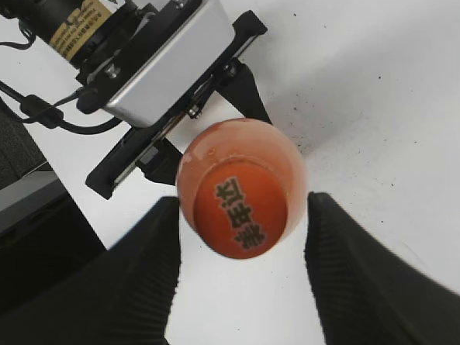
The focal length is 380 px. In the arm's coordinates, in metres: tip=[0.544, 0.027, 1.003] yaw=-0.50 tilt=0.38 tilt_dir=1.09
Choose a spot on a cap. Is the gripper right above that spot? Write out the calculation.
Cap: at (240, 212)
Spot straight below the gripper: (244, 224)
Offset right in the image: about -0.001 m
Offset up in the image: about 0.005 m
Image right, in the arm's axes = (cos(yaw), sin(yaw)) = (cos(-0.50), sin(-0.50)) = (0.878, -0.479)
Image up, in the arm's axes = (-sin(yaw), cos(yaw)) = (0.479, 0.878)
Move = offset right * image right + offset up * image up = -0.001 * (0.878, -0.479) + 0.005 * (0.479, 0.878) = (0.002, 0.005) m
New position = tip + move = (0.544, 0.027) + (0.002, 0.005) = (0.546, 0.032) m
Length of the move = sqrt(0.002^2 + 0.005^2) = 0.005 m
Lined up (within 0.02 m)? 0.005 < 0.02, so yes
